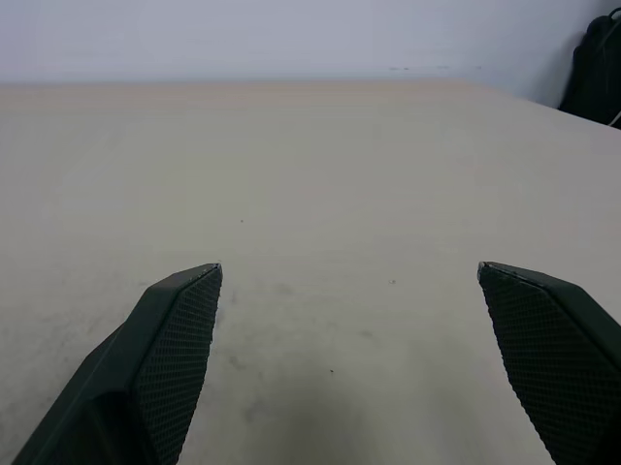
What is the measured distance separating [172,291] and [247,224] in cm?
16.3

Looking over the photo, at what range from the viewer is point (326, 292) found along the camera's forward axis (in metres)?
0.186

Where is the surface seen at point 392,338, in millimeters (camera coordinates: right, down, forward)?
(37, 45, 162)

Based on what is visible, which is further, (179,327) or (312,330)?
(312,330)

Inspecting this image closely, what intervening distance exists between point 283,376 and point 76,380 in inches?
3.79

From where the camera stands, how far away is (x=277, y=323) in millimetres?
171

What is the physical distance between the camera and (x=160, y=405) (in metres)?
0.066

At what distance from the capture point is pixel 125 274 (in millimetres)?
202

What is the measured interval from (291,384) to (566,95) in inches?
39.75

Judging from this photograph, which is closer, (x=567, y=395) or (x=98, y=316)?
(x=567, y=395)

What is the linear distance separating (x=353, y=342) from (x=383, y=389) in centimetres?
2.6

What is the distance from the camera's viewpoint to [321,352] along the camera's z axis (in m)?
0.159

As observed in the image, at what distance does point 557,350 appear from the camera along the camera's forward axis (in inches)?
2.89

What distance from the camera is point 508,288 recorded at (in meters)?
0.090

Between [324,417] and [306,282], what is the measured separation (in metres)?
0.071

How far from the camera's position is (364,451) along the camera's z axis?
0.402 ft

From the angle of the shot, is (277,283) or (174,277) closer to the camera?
(174,277)

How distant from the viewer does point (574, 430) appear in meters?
0.068

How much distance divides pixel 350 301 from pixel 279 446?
0.074 m

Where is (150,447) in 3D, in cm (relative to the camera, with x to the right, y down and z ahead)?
(-2.6, 3.6, 6.3)

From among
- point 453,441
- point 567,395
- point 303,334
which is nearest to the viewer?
point 567,395

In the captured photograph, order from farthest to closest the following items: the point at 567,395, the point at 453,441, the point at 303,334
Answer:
the point at 303,334, the point at 453,441, the point at 567,395

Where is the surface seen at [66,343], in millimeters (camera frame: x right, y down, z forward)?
(-103, 48, 163)
